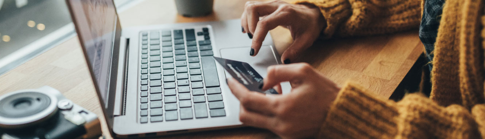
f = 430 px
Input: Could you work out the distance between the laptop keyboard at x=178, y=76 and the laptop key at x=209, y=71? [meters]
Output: 0.09m
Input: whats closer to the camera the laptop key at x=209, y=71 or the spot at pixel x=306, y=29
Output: the laptop key at x=209, y=71
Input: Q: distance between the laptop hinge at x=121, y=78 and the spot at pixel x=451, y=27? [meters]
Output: 0.88m
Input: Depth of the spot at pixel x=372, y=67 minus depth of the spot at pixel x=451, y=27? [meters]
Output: 0.23m
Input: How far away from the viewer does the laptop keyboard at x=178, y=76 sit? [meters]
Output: 1.21m
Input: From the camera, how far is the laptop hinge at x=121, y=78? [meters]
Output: 1.19m
